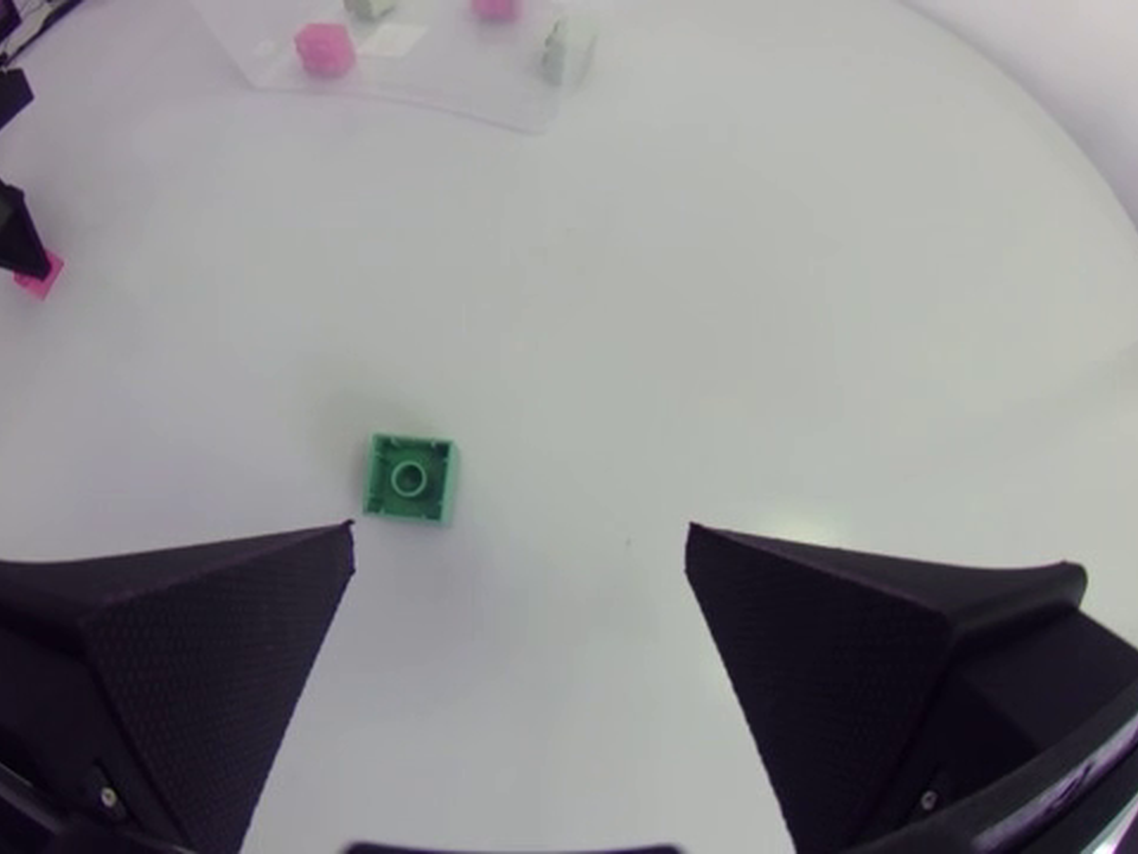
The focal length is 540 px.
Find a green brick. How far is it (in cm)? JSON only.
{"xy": [413, 463], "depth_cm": 19.8}
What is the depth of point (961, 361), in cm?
22.9
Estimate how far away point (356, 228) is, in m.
0.26
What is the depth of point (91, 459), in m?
0.22
